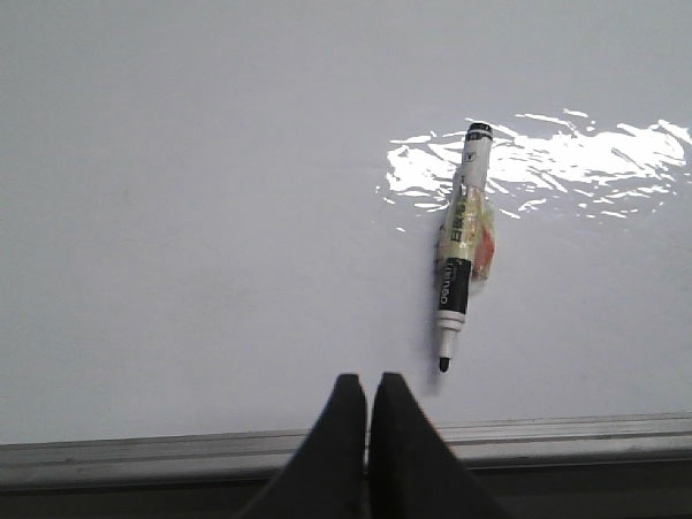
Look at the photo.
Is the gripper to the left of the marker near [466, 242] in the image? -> Yes
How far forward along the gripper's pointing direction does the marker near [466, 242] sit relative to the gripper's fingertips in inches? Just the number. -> 7.0
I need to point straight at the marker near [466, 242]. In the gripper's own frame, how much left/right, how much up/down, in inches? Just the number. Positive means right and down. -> 2.1, 1.0
